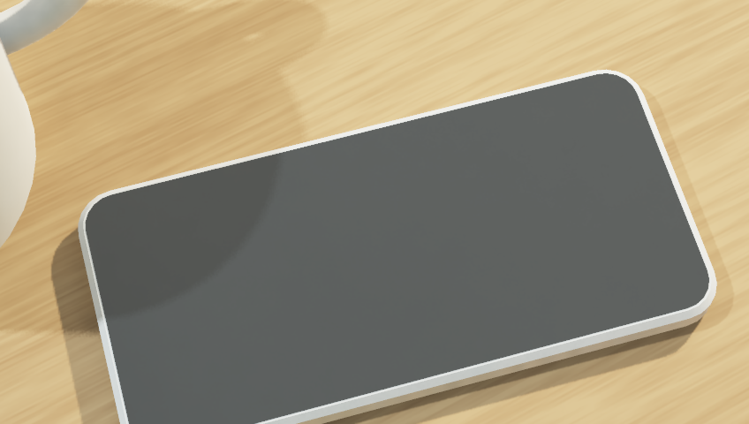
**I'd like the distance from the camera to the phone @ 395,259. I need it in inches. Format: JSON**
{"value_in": 15.1}

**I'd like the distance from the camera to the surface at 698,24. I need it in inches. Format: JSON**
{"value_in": 16.5}

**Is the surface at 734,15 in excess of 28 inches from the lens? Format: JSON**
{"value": false}

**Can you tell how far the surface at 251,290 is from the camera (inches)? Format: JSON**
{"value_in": 14.9}

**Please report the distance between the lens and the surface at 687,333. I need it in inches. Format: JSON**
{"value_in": 15.1}

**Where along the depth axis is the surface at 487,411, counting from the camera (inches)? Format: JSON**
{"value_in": 14.8}

